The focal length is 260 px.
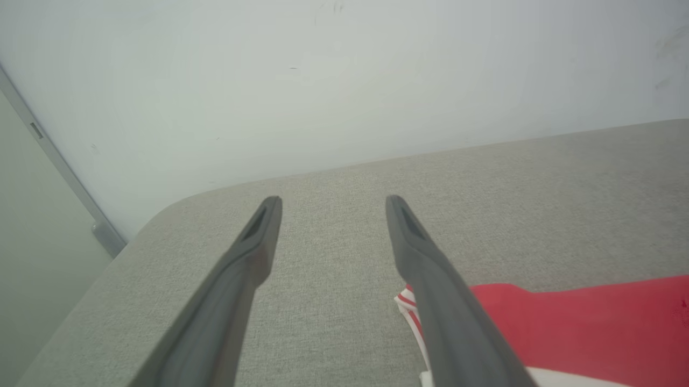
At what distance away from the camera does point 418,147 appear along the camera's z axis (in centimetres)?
63.6

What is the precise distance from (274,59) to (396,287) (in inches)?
19.34

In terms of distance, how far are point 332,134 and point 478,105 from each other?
1.100 ft

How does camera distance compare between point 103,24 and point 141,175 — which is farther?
point 141,175

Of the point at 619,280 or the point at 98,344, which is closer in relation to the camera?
the point at 619,280

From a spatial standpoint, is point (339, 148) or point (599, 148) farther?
point (339, 148)

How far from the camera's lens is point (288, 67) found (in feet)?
1.77

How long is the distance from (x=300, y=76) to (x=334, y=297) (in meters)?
0.46

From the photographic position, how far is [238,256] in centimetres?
7.4

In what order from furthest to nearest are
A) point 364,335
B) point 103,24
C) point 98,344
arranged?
point 103,24 > point 98,344 > point 364,335

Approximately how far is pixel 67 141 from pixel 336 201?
709mm

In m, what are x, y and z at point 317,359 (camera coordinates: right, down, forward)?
(-0.020, 0.135, 0.198)

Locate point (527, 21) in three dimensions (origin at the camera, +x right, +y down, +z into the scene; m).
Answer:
(0.368, -0.323, 0.510)

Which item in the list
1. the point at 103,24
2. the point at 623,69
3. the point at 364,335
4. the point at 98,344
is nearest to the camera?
the point at 364,335

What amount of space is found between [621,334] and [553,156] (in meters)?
0.29

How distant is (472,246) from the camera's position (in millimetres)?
262

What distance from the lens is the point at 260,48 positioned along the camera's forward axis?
0.52 meters

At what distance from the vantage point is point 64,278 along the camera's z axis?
58.4 cm

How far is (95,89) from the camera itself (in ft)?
1.79

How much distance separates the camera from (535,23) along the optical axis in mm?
512

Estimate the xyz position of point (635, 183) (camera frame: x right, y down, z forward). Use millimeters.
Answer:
(355, 0, 302)

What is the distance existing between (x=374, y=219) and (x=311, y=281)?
10.7 cm

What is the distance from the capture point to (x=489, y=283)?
22.6 centimetres
